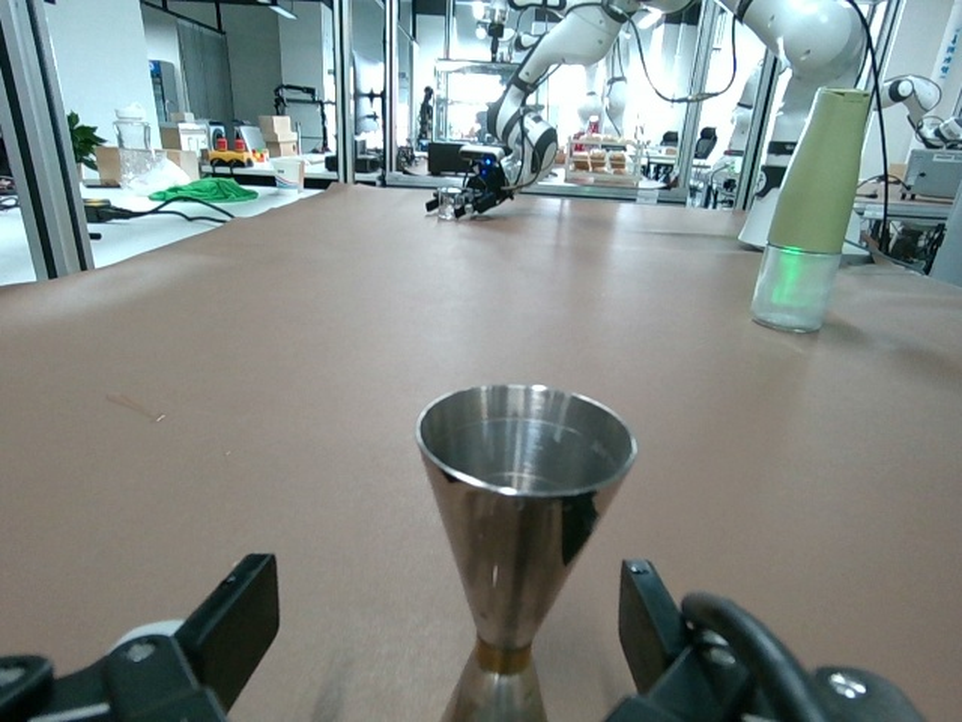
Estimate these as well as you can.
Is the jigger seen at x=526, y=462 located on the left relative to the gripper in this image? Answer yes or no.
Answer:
no
